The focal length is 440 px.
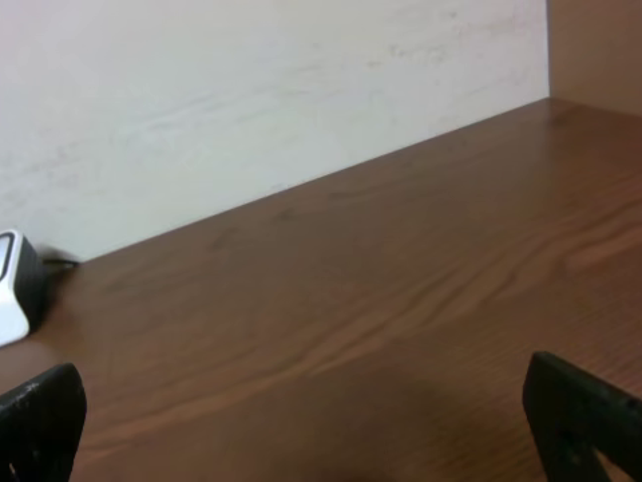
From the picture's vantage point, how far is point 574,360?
281mm

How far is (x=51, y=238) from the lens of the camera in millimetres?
548

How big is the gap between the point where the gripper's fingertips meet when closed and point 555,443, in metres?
0.053

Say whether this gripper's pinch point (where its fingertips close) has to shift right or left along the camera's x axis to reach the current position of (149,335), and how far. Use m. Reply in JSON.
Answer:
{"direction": "left", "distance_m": 0.160}

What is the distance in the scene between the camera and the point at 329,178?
2.002 feet

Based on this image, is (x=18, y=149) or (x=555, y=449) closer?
(x=555, y=449)

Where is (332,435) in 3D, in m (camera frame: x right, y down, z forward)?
(0.007, 0.123, 0.275)

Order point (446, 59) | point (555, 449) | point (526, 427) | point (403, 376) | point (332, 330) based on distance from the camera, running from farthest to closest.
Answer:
point (446, 59), point (332, 330), point (403, 376), point (526, 427), point (555, 449)

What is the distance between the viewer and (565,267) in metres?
0.352

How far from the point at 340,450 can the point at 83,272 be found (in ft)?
1.477

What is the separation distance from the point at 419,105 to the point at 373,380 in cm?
42.4

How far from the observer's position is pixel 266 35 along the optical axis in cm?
51.0

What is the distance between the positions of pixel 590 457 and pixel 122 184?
22.06 inches

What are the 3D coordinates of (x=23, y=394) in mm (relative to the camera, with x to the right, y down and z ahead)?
(-52, 27, 72)

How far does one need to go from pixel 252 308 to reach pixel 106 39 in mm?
342

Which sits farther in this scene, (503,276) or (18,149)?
(18,149)

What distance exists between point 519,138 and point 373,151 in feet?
0.612

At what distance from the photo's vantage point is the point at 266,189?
0.598 m

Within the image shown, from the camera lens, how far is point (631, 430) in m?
0.070

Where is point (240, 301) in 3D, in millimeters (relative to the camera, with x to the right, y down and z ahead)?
(-79, 59, 418)

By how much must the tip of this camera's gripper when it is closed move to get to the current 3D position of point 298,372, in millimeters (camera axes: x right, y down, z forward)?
(-11, 64, 231)

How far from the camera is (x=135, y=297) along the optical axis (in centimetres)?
47.5

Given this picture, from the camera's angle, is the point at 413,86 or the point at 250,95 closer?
the point at 250,95

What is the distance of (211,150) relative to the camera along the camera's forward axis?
1.810 feet

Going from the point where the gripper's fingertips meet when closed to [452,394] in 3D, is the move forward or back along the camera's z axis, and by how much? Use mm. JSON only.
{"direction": "forward", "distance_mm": 185}

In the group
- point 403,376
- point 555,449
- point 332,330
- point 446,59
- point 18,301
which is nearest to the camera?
point 555,449

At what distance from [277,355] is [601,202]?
12.80 inches
